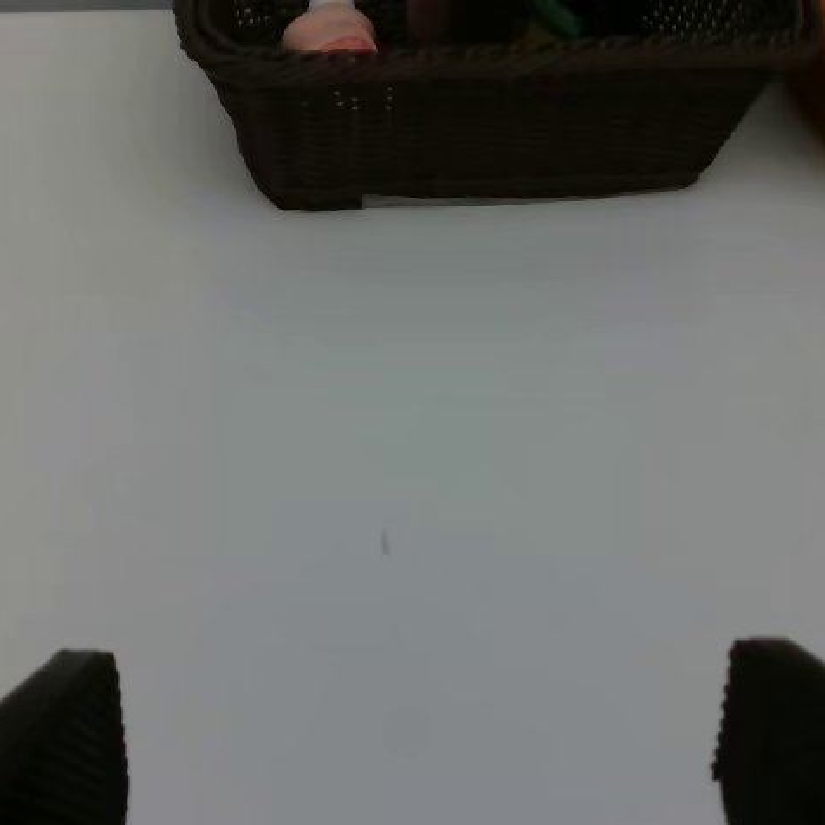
the dark basket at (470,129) depth along approach from the jaw tips: 42.4 cm
the dark basket lateral side relative to the gripper: Right
